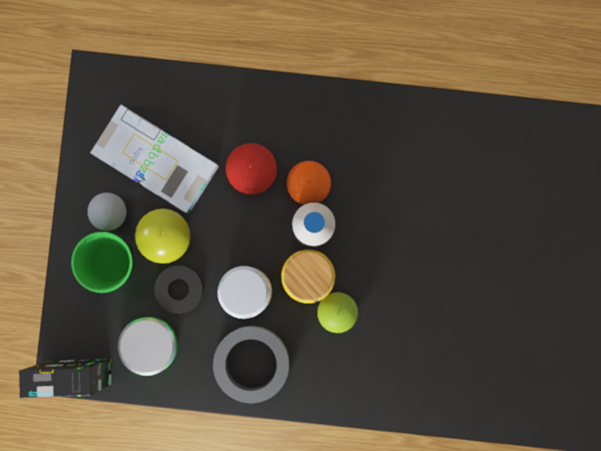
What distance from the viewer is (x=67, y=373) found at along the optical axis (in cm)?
165.5

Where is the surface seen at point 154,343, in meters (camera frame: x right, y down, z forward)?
(-0.216, 0.175, 1.805)

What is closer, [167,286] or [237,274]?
[237,274]

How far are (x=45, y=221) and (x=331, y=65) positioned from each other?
695mm

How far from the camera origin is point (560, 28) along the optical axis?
8.575 ft

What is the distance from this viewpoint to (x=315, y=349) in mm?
1839

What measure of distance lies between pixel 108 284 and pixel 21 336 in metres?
0.849

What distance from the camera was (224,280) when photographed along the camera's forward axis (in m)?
1.710

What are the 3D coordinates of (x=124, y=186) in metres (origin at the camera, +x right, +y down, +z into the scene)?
(-0.267, -0.059, 1.850)

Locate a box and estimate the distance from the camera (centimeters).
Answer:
(154, 159), 181.7 centimeters

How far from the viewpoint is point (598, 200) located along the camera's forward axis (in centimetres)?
184.9

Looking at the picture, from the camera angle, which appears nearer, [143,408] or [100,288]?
[100,288]

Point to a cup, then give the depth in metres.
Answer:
[101, 262], 1.841 metres

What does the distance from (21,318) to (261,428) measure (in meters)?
0.558

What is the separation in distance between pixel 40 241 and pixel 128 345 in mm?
856

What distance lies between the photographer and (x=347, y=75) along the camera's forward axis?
8.560ft

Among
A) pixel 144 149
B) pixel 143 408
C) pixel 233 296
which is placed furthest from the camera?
pixel 143 408

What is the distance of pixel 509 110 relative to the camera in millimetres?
1855

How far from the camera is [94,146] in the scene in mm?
1819
